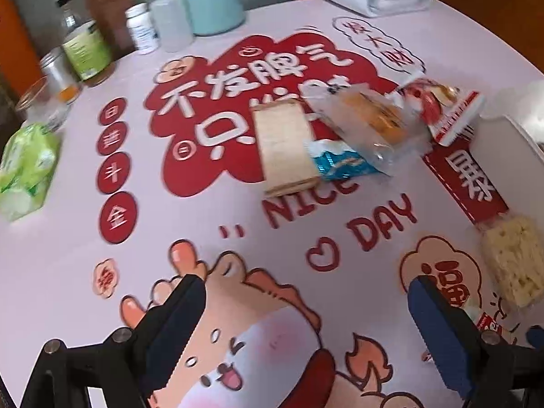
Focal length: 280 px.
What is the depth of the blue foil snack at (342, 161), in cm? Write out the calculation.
Real size ≈ 3.9 cm
Endpoints: (338, 140), (347, 179)
Size in the image = √((347 − 338)² + (179 − 140)²) = 40 px
Distance from the camera = focal length × real size ÷ size in the image = 280 × 3.9 ÷ 40 = 27.3 cm
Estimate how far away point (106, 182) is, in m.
0.280
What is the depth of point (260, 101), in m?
0.336
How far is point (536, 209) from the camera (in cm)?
21.1
